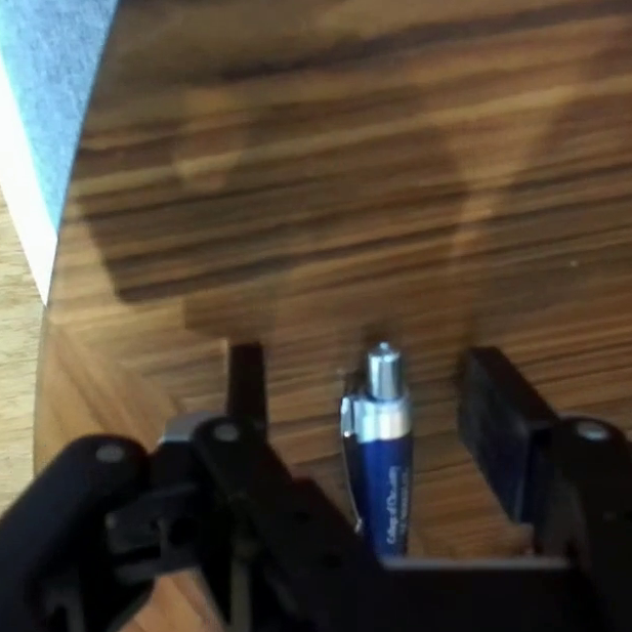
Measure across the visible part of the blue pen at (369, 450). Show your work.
Real size ≈ 1.5 cm
Opposite edges: (344, 453), (412, 447)
Size in pixels = √((412 − 344)² + (453 − 447)²) = 68 px
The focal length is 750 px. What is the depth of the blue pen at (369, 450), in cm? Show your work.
Depth = focal length × real size / size in pixels = 750 × 1.5 / 68 = 16.5 cm
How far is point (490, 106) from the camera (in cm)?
14.0
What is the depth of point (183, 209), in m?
0.145
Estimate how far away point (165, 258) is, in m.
0.150
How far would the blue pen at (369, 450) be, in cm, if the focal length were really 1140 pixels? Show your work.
Depth = focal length × real size / size in pixels = 1140 × 1.5 / 68 = 25.1 cm
